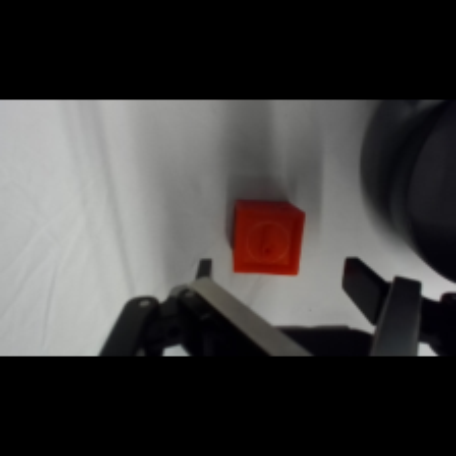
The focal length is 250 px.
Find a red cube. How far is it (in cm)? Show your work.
Location: (267, 239)
Opposite edges: (232, 235), (301, 240)
Size in the image = sqrt((301 - 232)**2 + (240 - 235)**2) = 69 px
Actual size ~ 5.8 cm
Depth = focal length * actual size / size in the image = 250 * 5.8 / 69 = 21.0 cm
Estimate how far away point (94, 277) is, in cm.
26.2
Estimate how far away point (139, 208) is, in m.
0.24
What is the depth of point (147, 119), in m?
0.23
